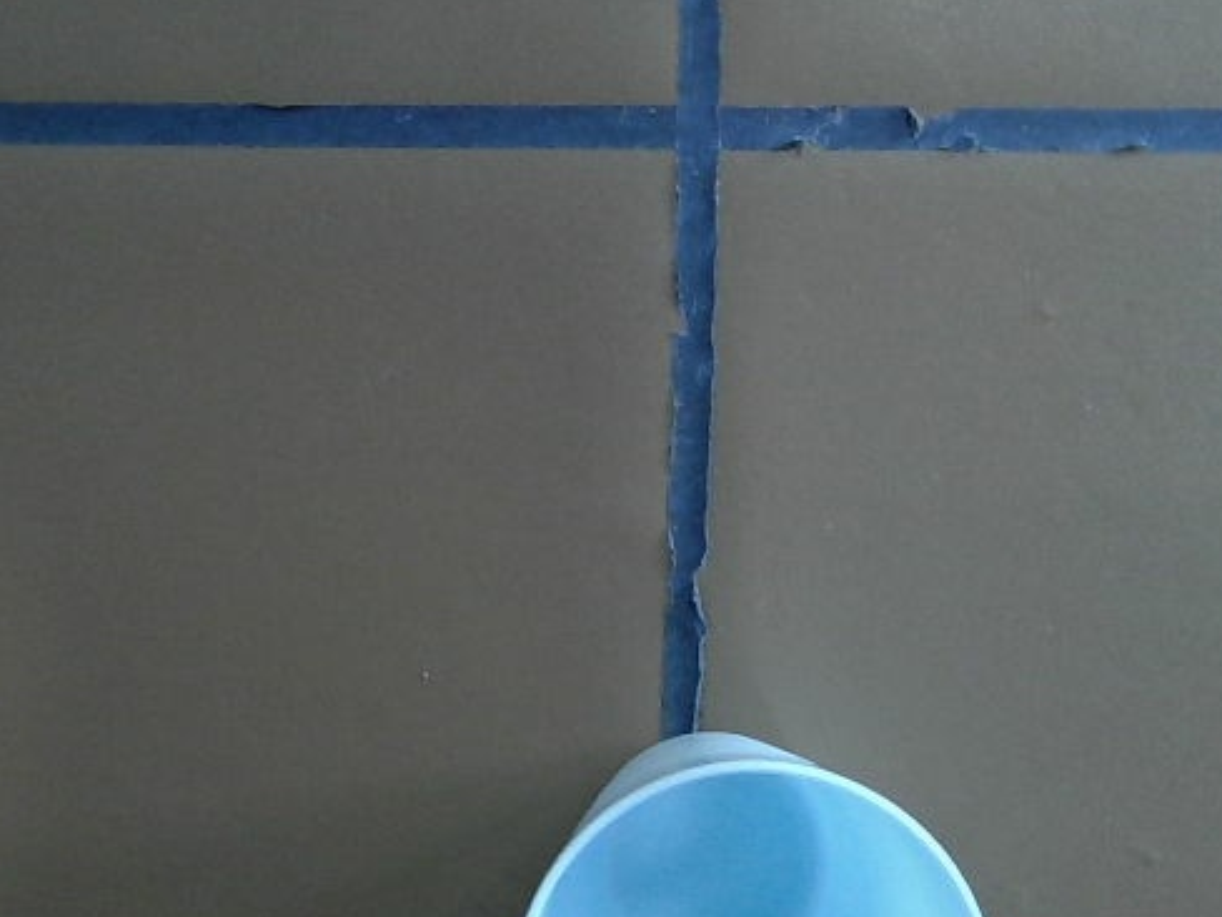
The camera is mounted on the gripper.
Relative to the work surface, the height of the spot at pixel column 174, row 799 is 0.0 inches.
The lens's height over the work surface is 10.5 inches.
